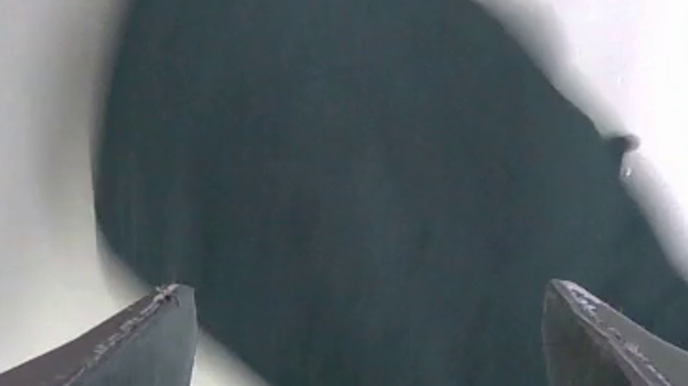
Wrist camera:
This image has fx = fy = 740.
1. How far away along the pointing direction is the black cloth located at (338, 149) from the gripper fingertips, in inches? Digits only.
6.8
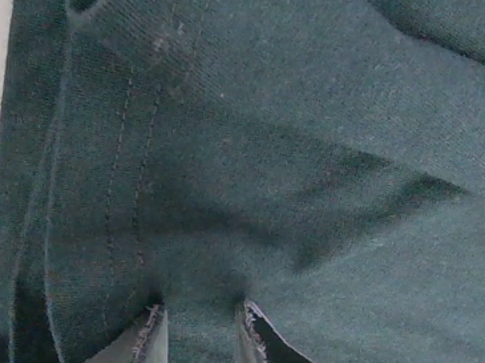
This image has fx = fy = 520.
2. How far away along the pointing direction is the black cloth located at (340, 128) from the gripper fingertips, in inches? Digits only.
0.7
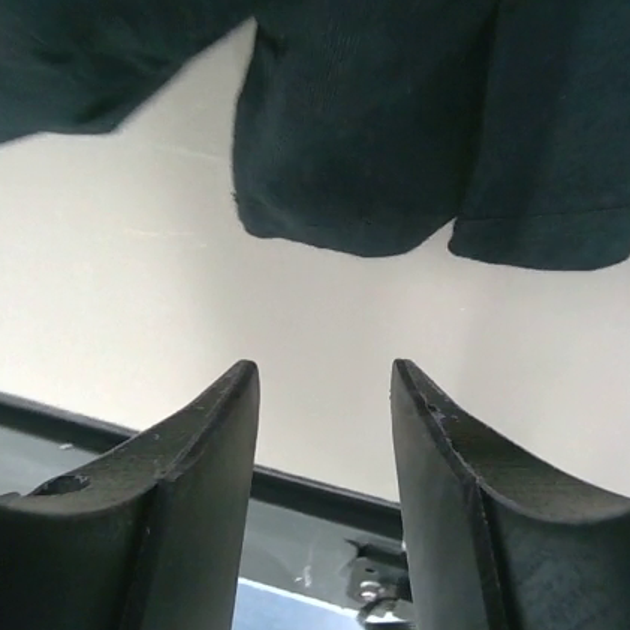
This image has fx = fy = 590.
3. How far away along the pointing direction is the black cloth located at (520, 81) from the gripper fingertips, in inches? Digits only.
1.1
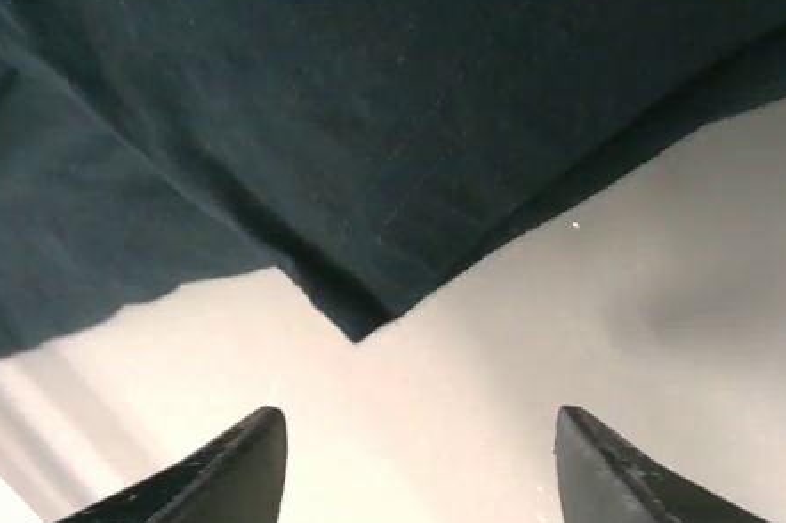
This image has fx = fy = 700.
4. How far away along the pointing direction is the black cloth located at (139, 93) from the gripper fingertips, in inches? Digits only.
3.2
